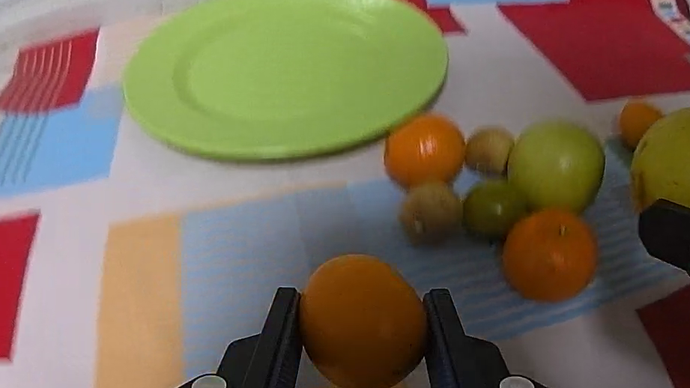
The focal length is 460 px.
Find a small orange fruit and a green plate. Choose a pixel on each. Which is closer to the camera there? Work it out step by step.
Small orange fruit: pixel (360, 312), depth ≈ 9.9 cm
Green plate: pixel (273, 69), depth ≈ 30.2 cm
Comparison: 9.9 < 30.2
Closer to the camera: small orange fruit
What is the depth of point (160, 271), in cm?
19.6
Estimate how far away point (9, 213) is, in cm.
21.5
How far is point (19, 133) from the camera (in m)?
0.262
